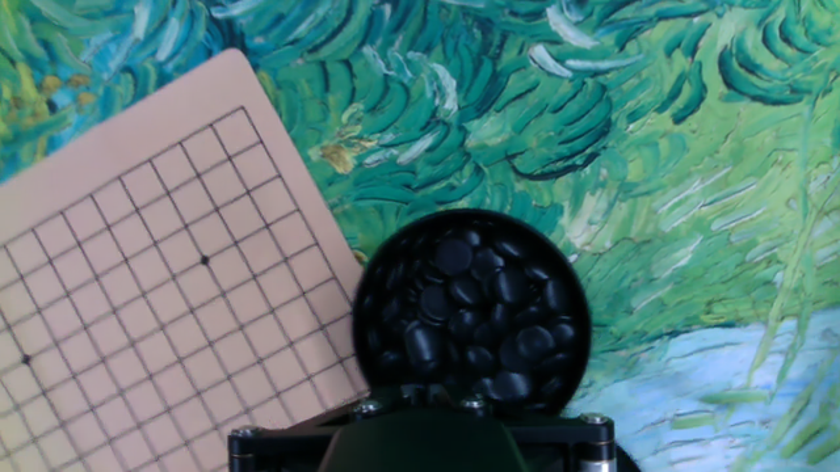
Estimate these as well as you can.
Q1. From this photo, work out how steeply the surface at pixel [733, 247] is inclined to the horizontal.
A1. roughly 0 degrees

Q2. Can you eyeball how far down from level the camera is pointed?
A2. roughly 85 degrees

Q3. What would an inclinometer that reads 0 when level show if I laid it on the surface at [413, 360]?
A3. roughly 2 degrees

